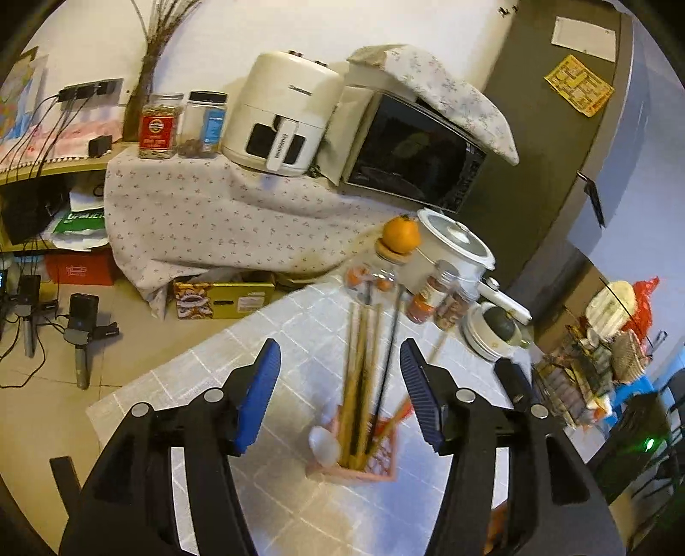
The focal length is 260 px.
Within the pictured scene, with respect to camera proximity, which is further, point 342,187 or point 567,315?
point 567,315

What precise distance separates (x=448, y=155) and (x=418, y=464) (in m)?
0.733

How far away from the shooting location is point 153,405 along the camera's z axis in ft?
0.814

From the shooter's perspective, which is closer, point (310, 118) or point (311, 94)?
point (311, 94)

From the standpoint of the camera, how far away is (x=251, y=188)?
0.555 meters

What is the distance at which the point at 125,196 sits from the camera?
0.418 metres

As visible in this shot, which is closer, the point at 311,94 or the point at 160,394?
the point at 160,394

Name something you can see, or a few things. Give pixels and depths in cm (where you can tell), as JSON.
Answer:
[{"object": "black stick", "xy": [388, 355]}, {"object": "white spoon", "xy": [325, 444], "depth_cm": 19.4}, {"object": "pink utensil holder", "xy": [363, 460], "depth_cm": 24.9}, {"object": "microwave", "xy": [410, 158], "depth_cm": 61.2}, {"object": "red utensil", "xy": [391, 423], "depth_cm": 25.5}, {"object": "air fryer", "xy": [278, 115], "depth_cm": 47.5}]

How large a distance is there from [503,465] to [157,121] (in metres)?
0.973

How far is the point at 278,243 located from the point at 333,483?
57.0 centimetres

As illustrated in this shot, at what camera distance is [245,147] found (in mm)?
511

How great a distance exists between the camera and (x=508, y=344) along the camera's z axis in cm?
51.4

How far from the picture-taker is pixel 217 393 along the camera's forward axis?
77 millimetres

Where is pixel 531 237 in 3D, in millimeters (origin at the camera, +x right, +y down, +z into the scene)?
(651, -150, 733)

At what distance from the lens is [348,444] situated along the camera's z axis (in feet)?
0.818

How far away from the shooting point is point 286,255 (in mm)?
702

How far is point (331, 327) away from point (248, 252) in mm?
319

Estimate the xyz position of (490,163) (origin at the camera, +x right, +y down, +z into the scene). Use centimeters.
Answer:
(58.7, -46.5, 84.9)
